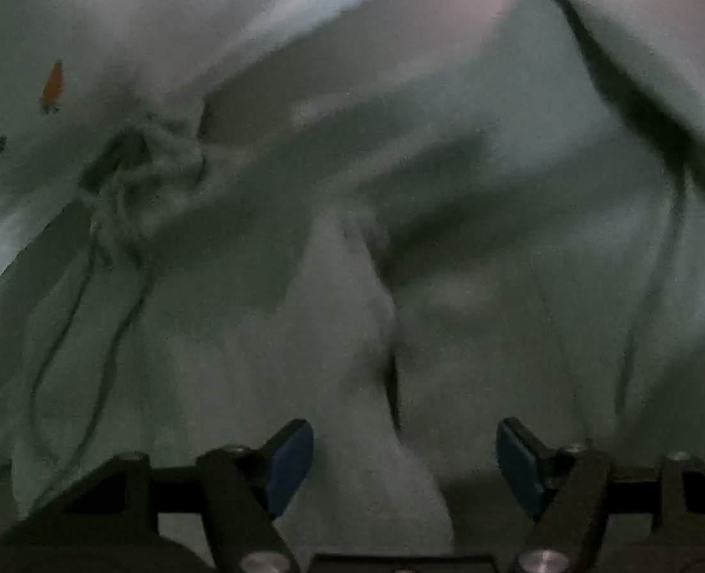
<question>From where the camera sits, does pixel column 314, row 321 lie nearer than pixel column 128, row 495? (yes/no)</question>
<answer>No</answer>
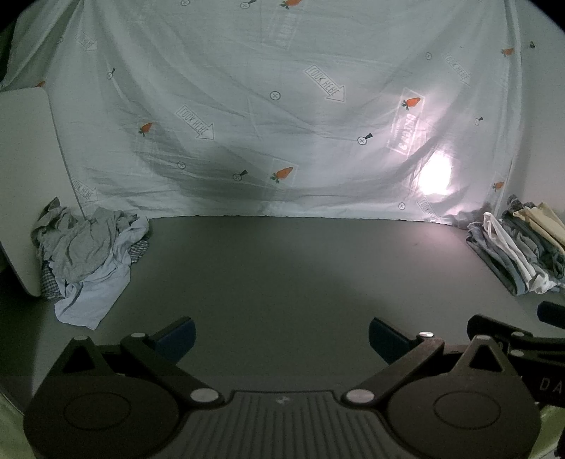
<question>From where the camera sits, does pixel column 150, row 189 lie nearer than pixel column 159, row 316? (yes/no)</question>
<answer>No</answer>
